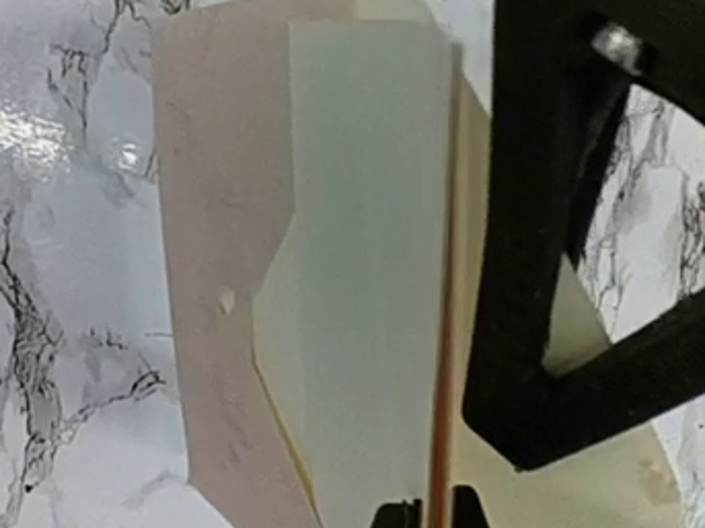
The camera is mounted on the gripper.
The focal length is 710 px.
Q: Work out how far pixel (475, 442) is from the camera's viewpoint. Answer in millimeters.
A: 111
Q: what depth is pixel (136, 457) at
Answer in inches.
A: 10.4
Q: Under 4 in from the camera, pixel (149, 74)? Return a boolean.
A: False
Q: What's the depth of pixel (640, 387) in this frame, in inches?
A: 3.4
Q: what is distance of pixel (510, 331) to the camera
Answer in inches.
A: 3.9
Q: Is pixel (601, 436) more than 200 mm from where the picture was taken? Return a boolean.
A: False
